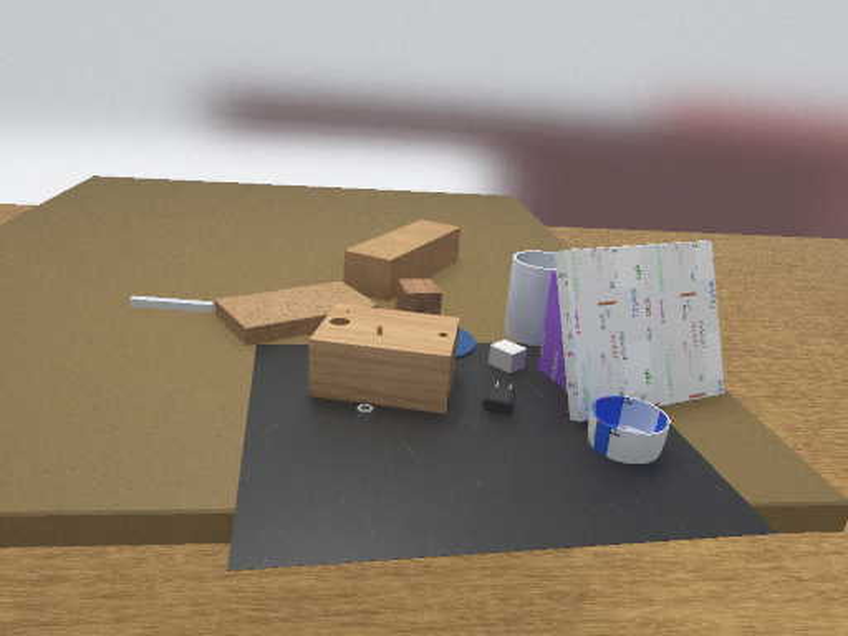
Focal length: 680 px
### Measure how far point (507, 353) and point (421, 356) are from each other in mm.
131

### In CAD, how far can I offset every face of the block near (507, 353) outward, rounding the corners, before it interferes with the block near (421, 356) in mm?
39

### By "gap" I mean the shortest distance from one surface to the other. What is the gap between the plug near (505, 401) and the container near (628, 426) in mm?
67

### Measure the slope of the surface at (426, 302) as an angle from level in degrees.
89

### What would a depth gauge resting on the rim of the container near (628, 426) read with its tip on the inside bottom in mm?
27

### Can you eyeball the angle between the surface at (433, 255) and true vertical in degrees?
0

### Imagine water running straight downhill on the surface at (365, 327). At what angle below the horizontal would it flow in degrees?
0

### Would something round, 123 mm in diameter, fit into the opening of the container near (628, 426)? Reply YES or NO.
NO

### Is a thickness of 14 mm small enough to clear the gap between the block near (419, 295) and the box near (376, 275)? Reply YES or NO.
YES

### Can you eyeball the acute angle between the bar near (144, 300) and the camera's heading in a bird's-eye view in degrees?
90

